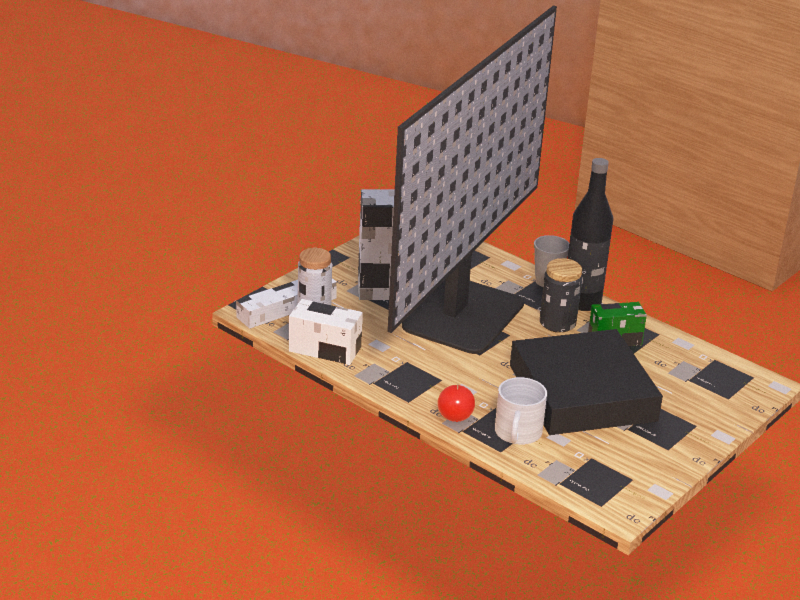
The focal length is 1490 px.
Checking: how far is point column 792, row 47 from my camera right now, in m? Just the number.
4.31
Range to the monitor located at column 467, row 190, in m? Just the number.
2.64
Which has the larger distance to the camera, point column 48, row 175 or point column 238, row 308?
point column 48, row 175
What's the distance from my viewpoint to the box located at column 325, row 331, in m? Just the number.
2.64
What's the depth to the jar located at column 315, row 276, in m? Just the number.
2.70
